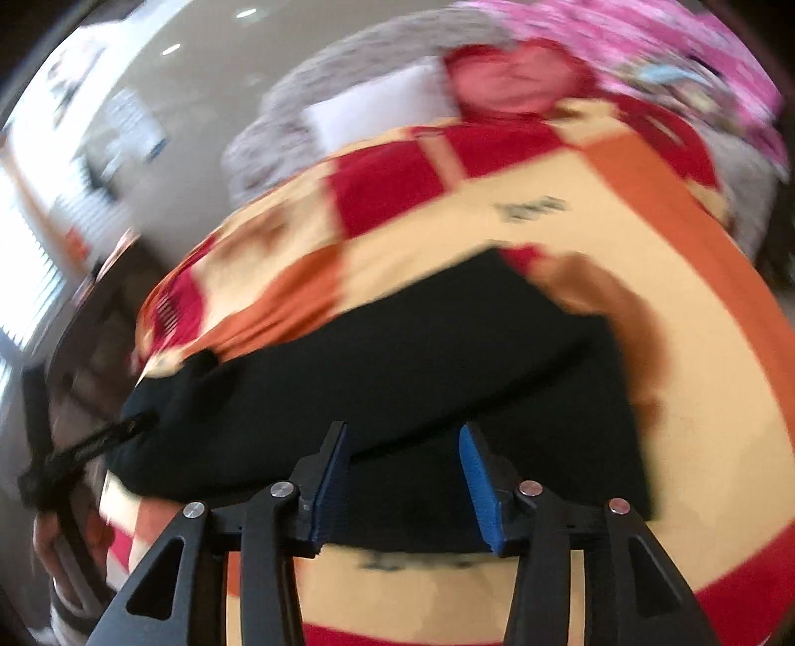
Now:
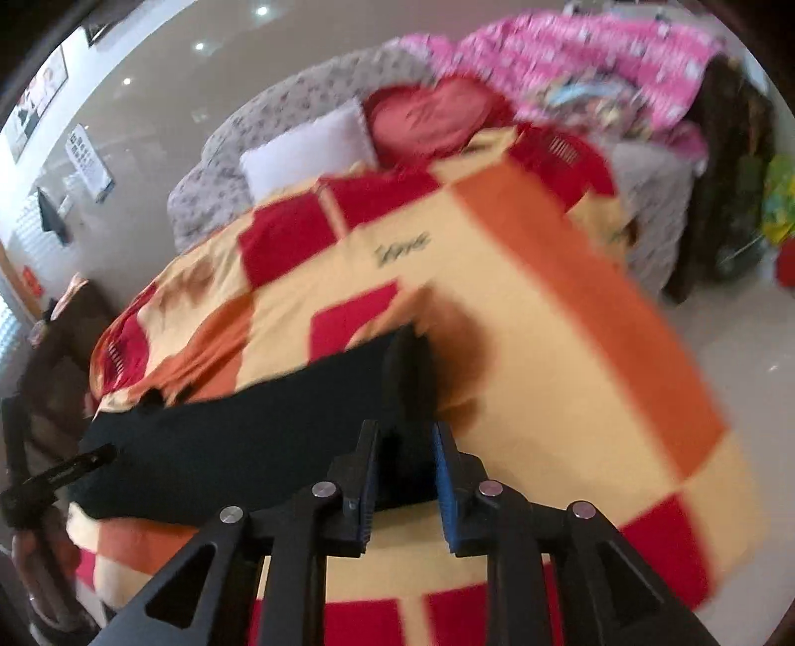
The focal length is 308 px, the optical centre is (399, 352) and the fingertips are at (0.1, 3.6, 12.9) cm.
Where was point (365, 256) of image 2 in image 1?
[486, 212]
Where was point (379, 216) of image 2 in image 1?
[499, 170]
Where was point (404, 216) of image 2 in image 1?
[527, 174]
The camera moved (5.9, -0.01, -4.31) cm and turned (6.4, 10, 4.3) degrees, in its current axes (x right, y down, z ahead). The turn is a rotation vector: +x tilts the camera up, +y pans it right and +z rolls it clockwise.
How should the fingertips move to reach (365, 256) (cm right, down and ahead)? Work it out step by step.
Match in image 1: (486, 212)
Lens distortion: too large to triangulate
Depth ≈ 31.0 cm
Right of the camera ≈ -3.6 cm
Down from the camera ≈ -10.1 cm
From the fingertips = (right, down, depth) - fingertips = (-3.6, -10.1, 31.0) - (0.1, 3.6, 12.9) = (-3.7, -13.7, 18.1) cm
Would closing now pinch that exact spot? no
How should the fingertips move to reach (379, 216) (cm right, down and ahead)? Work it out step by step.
Match in image 1: (499, 170)
Lens distortion: too large to triangulate
Depth ≈ 32.0 cm
Right of the camera ≈ -2.3 cm
Down from the camera ≈ -15.2 cm
From the fingertips = (right, down, depth) - fingertips = (-2.3, -15.2, 32.0) - (0.1, 3.6, 12.9) = (-2.4, -18.8, 19.1) cm
Would closing now pinch that exact spot? no
